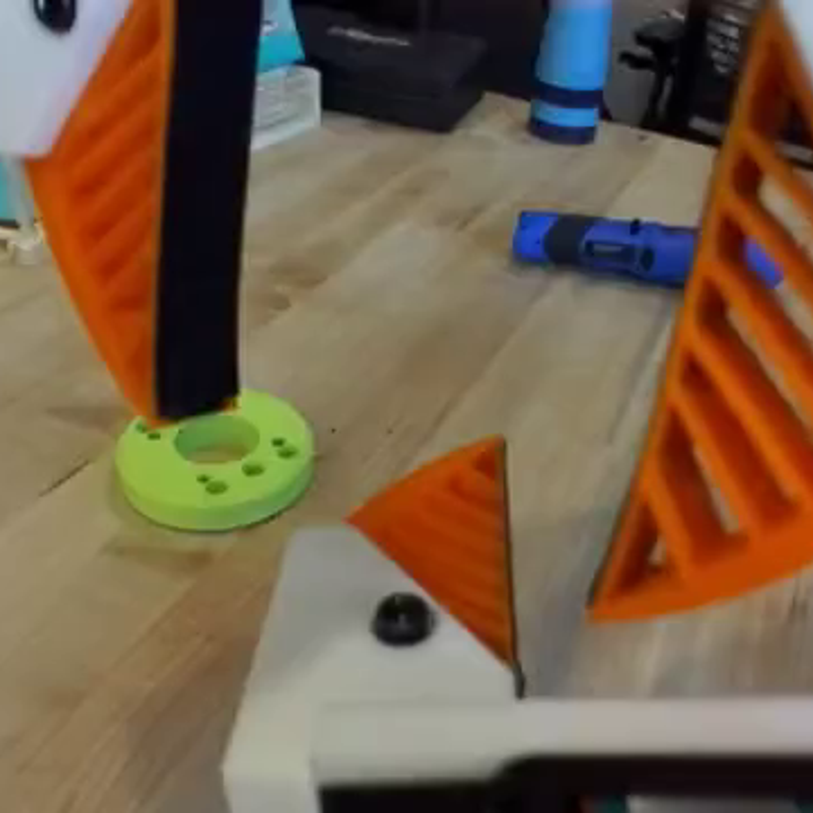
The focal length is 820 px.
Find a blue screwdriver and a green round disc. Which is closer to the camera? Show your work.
Blue screwdriver: pixel (640, 249), depth ≈ 60.2 cm
Green round disc: pixel (213, 470), depth ≈ 37.4 cm
Compare the depths: 37.4 < 60.2
Answer: green round disc
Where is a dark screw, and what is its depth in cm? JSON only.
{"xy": [403, 622], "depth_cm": 10.3}
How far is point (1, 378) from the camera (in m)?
0.437
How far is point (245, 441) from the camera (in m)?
0.410
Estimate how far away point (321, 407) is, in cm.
45.3
